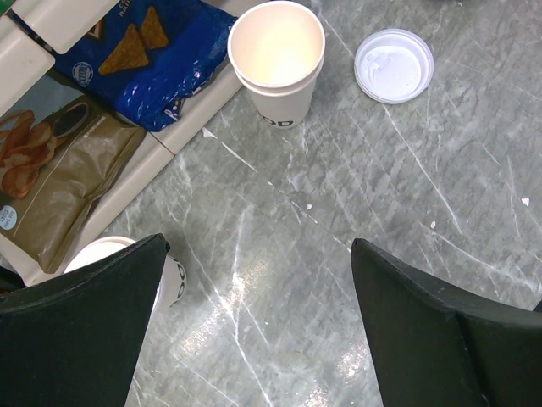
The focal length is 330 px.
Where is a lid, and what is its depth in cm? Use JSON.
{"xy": [394, 63], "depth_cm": 40.8}
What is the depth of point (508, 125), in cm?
38.9
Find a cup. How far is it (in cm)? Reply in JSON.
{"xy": [277, 40], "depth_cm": 31.0}
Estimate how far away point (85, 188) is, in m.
0.374
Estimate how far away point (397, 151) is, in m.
0.397
